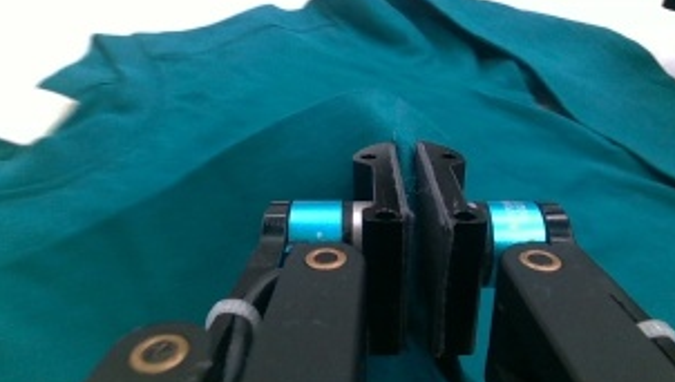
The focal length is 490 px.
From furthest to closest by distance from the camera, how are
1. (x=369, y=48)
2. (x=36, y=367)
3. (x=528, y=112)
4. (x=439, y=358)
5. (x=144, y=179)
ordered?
(x=369, y=48) → (x=528, y=112) → (x=144, y=179) → (x=36, y=367) → (x=439, y=358)

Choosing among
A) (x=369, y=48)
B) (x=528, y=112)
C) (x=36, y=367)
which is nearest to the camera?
(x=36, y=367)

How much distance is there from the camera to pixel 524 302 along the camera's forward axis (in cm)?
6.5

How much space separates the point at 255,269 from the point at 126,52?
21.9 cm

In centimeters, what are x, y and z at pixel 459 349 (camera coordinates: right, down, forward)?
(2.3, 3.0, 9.2)

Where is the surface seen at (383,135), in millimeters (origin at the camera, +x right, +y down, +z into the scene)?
(14, -17, 146)

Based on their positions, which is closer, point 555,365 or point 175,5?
point 555,365

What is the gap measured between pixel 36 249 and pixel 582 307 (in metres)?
0.188

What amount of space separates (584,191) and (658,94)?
12.2 cm

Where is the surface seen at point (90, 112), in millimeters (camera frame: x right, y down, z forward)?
(-112, -36, 224)

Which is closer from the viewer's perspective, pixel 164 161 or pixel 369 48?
pixel 164 161

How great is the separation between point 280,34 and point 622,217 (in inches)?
8.37

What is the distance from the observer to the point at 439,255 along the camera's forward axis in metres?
0.089

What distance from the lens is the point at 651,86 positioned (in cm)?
30.5

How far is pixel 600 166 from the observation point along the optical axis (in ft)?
0.811

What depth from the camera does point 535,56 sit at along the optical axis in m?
0.291

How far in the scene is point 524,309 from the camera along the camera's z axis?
0.212 feet

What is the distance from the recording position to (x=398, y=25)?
0.298 m

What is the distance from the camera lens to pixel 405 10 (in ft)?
1.017

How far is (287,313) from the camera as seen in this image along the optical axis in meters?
0.063

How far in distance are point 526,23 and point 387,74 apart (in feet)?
0.374

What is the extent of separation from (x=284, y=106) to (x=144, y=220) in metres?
0.094

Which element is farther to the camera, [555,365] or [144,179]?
[144,179]
